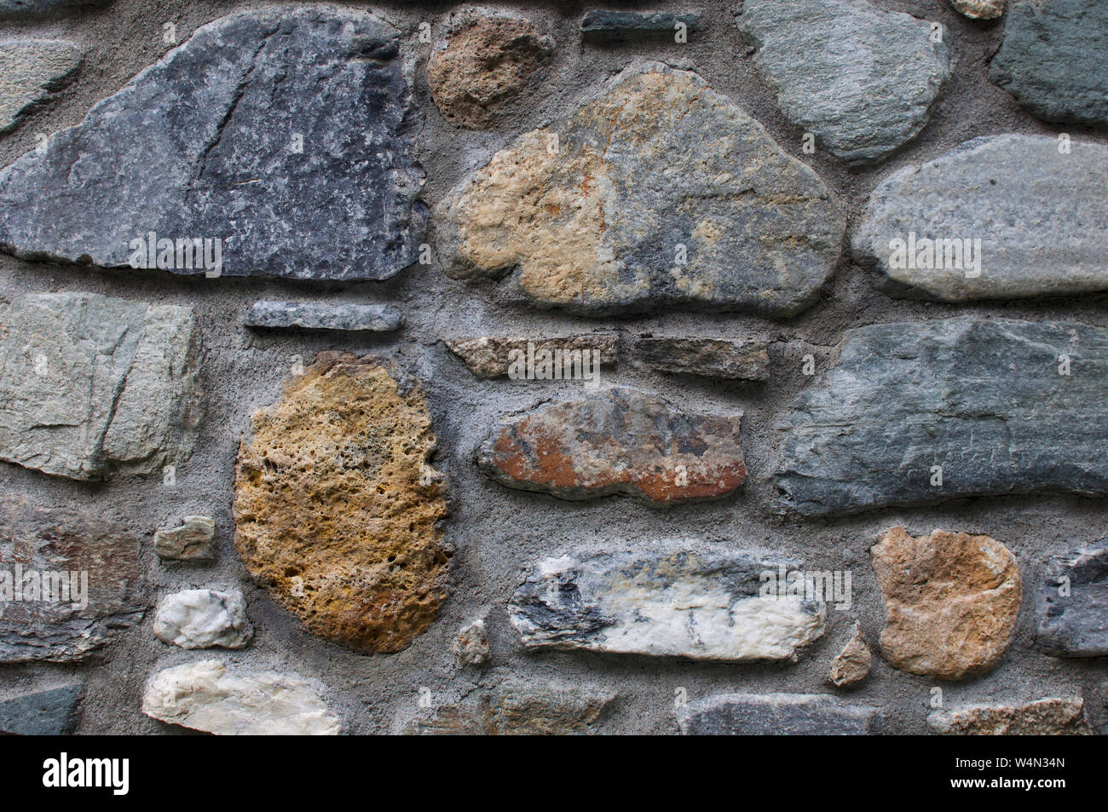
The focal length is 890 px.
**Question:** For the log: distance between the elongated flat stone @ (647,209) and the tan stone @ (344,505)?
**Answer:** 39.7 cm

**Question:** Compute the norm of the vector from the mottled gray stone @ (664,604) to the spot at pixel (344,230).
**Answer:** 46.3 cm

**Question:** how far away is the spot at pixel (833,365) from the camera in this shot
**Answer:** 85.1 cm

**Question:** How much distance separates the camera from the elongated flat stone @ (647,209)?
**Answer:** 83.6 cm

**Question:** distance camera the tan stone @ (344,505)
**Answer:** 83.8 cm

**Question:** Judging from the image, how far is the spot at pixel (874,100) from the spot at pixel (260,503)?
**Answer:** 68.9 cm

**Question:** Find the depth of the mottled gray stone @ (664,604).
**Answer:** 83.7 cm

